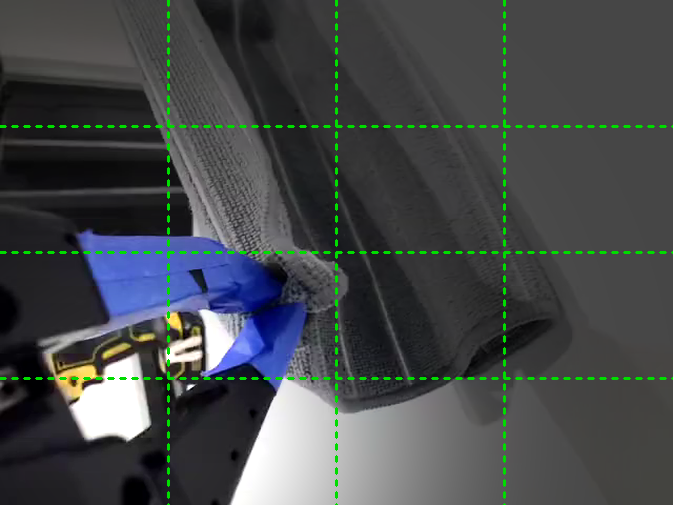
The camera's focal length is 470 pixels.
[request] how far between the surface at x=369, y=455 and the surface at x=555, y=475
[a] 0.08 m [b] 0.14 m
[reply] b
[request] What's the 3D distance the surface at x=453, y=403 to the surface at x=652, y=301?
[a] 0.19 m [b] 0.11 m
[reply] b
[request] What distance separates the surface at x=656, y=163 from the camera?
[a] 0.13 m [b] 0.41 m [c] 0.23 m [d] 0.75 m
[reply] a
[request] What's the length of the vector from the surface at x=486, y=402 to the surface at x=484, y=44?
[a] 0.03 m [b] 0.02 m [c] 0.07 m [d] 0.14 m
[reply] d
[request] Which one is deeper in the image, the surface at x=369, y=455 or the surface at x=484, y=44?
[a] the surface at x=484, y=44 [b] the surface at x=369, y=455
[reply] b
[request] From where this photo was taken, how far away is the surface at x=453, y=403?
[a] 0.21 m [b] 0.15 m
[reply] a
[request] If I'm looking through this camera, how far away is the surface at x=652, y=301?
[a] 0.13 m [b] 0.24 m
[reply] a
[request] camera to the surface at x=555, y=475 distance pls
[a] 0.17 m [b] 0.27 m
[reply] a
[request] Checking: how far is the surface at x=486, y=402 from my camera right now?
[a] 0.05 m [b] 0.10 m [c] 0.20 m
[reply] c
